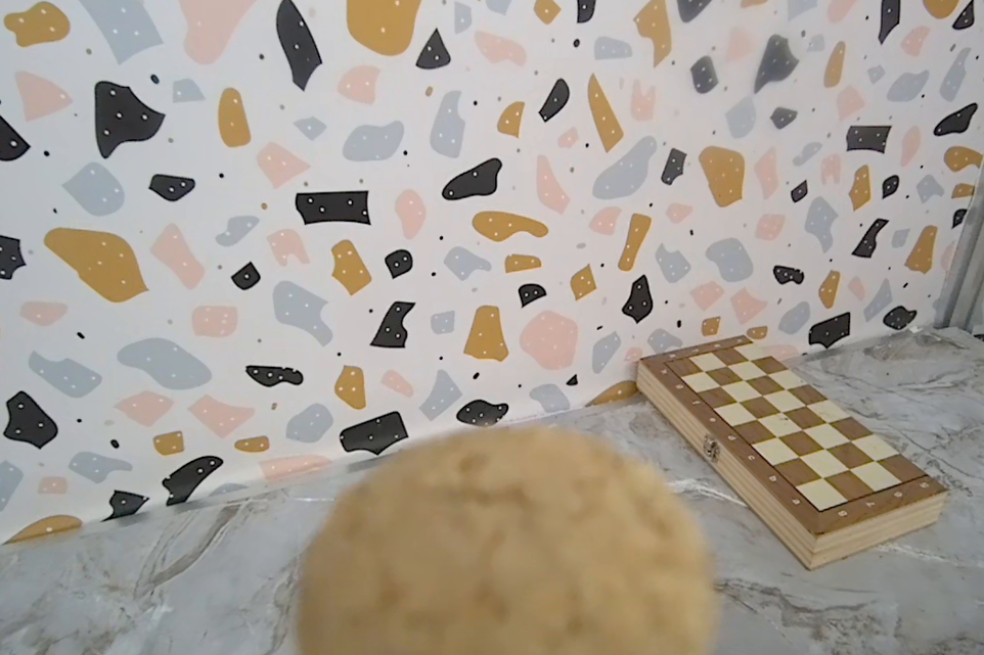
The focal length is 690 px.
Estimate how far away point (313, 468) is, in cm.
57.9
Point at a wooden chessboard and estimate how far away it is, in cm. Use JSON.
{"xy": [836, 489], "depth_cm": 50.4}
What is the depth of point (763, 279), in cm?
69.0
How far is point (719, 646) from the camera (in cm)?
43.1
